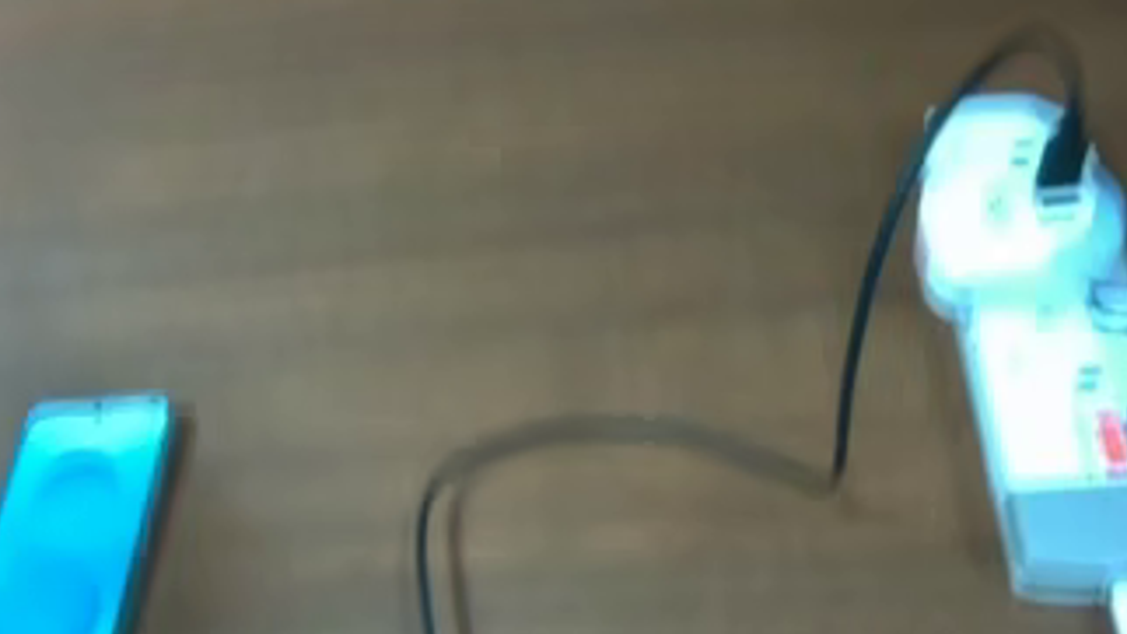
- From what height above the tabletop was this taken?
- 38.9 centimetres.
